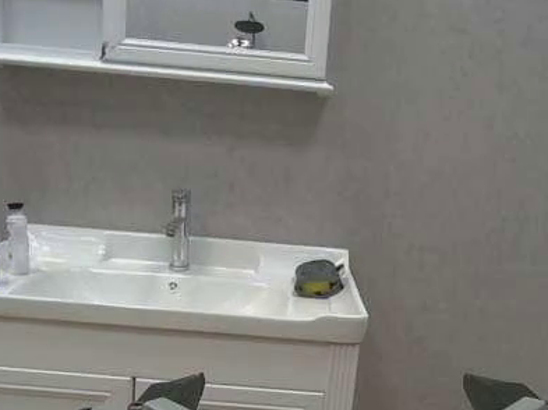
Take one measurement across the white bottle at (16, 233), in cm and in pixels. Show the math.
Physical size ≈ 15.1 cm
Edges: (15, 202), (19, 275)
Apparent size = √((19 − 15)² + (275 − 202)²) = 73 px
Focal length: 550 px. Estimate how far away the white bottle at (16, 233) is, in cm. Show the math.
Depth = focal length × physical size / apparent size = 550 × 15.1 / 73 = 113.8 cm
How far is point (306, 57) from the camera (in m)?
1.163
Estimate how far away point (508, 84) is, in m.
1.286
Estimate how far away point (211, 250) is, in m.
1.330
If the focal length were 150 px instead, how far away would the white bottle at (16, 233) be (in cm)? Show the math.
Depth = focal length × physical size / apparent size = 150 × 15.1 / 73 = 31.0 cm
